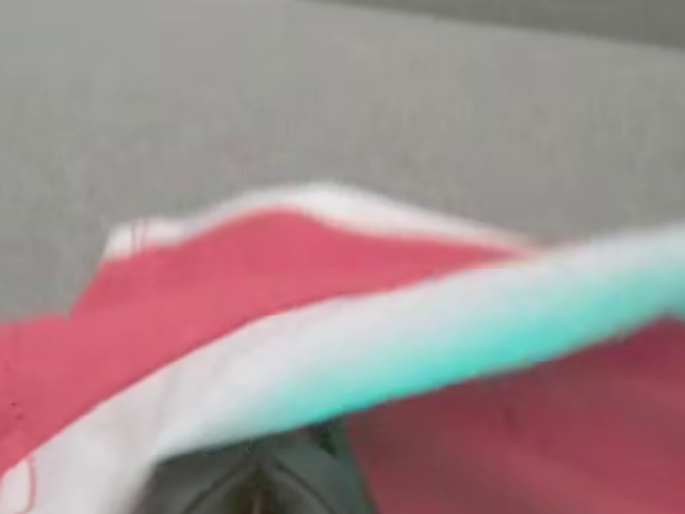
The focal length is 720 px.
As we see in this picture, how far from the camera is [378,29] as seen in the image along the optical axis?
10.75 inches

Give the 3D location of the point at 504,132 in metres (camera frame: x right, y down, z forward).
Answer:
(0.047, -0.036, 0.220)

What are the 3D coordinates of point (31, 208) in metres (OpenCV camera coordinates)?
(-0.089, -0.014, 0.197)

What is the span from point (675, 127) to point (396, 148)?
8.1 centimetres

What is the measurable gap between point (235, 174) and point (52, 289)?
6.1cm

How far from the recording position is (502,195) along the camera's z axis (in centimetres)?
19.8

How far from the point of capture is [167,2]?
0.29 m

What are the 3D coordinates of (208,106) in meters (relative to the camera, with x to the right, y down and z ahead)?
(-0.044, -0.049, 0.232)

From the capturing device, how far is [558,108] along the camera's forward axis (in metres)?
0.23

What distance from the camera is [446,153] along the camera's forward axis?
0.21m

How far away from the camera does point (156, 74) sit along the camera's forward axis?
248 millimetres

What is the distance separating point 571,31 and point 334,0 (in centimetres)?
13.8

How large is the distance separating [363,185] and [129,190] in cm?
6.6

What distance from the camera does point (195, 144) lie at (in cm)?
21.6

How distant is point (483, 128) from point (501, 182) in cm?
2.6

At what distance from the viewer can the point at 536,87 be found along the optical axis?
9.45 inches

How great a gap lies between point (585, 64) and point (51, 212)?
7.08 inches

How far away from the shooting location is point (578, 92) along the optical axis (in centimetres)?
23.9
